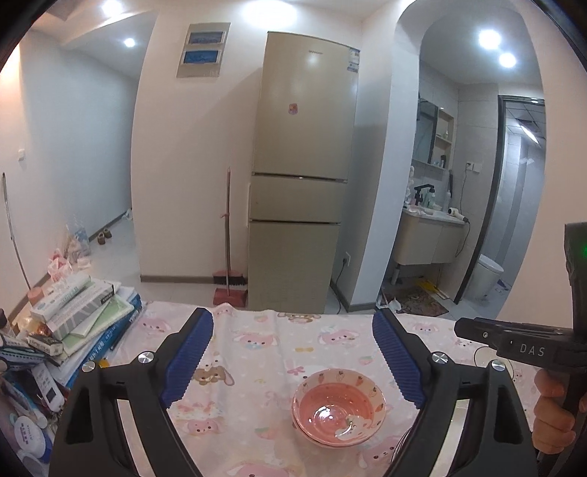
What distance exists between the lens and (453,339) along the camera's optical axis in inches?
17.01

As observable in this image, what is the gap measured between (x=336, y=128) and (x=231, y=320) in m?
1.06

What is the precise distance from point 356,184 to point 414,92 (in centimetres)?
82.8

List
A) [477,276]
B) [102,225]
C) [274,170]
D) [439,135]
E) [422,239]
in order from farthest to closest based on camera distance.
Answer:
[102,225], [477,276], [439,135], [422,239], [274,170]

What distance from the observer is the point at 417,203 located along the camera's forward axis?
1886mm

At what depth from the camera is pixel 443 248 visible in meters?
1.68

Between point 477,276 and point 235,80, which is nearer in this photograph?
point 235,80

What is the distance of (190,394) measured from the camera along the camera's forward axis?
0.27 m

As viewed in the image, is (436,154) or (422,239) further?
(436,154)

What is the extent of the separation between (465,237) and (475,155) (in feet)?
2.69

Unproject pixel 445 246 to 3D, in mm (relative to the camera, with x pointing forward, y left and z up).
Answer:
(1669, -1316, -58)

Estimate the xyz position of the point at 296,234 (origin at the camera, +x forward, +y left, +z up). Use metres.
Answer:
(1.263, -0.014, 0.021)

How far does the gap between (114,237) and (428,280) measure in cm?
398.1

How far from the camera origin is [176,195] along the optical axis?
4.842 feet

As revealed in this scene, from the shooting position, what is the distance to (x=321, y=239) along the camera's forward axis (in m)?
1.31

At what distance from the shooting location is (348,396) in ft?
0.91

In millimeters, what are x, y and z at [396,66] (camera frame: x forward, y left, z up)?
(1059, -669, 1130)

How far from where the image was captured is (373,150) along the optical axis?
4.569 feet

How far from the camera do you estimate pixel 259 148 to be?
1.06 meters

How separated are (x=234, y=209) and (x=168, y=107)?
0.92 m

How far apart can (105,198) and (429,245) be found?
12.822ft

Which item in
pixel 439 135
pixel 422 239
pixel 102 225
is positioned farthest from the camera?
pixel 102 225
